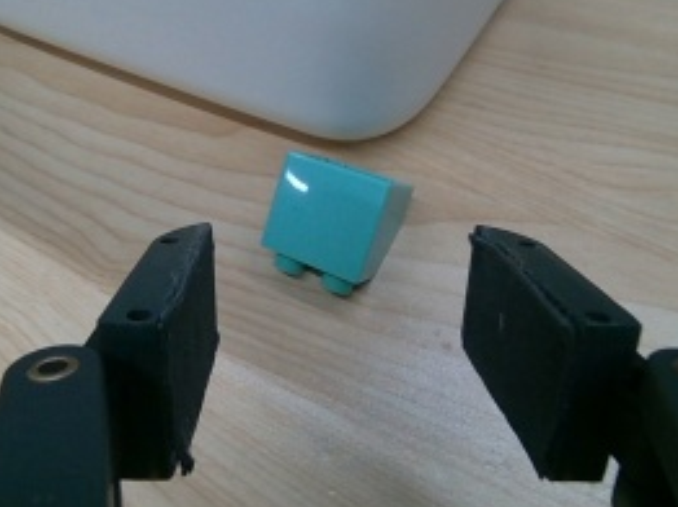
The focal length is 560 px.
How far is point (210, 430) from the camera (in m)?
0.148
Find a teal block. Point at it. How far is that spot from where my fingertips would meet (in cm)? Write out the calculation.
Where the fingertips would meet: at (340, 293), depth: about 11.2 cm
Teal block: at (340, 205), depth: about 15.3 cm
Forward = object depth - fingertip depth = 15.3 - 11.2 = 4.1 cm
Right of the fingertips: about 0.3 cm
Down from the fingertips: about -2.1 cm
Total distance = sqrt(forward^2 + right^2 + down^2) = sqrt(4.1^2 + 0.3^2 + (-2.1)^2) = 4.6 cm
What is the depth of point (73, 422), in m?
0.060
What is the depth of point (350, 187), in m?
0.152
